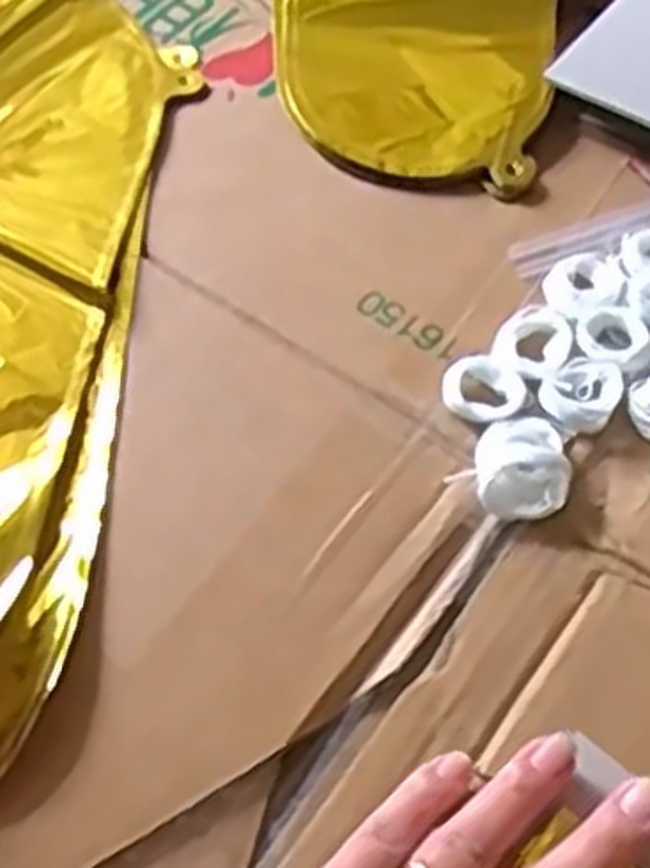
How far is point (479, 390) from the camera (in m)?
0.42
